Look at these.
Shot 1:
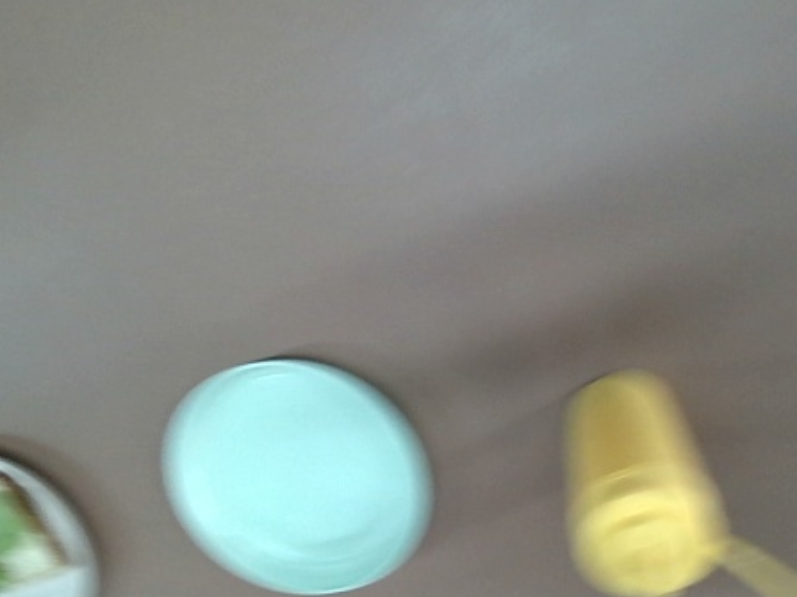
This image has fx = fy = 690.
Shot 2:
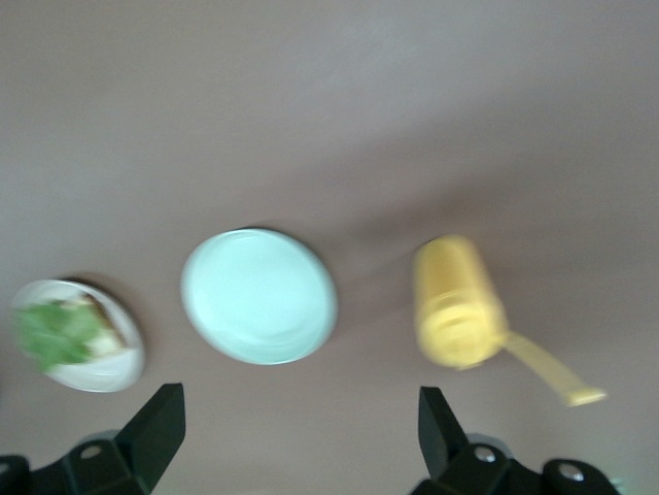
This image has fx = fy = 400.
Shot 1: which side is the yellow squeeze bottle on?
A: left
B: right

B: right

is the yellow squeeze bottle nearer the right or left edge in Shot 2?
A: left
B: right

B: right

